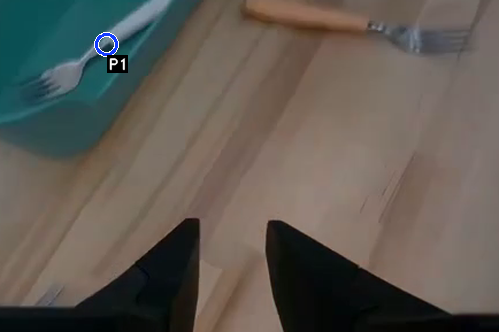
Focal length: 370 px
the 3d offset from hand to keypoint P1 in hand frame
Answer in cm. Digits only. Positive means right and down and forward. -9.2, -5.3, 22.4
